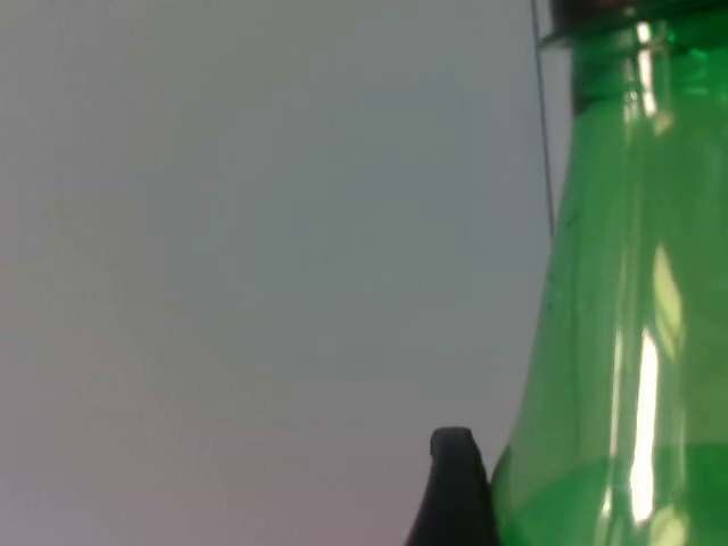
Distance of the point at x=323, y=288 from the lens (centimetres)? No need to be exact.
28 centimetres.
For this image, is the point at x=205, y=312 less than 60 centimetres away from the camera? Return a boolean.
True
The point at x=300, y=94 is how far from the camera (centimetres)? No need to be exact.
26 centimetres.
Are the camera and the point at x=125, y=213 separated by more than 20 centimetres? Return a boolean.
True
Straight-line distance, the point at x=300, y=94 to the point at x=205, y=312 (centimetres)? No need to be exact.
9 centimetres.
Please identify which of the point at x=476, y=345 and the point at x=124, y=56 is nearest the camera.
The point at x=124, y=56.
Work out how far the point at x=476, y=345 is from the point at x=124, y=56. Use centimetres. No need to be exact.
19 centimetres.
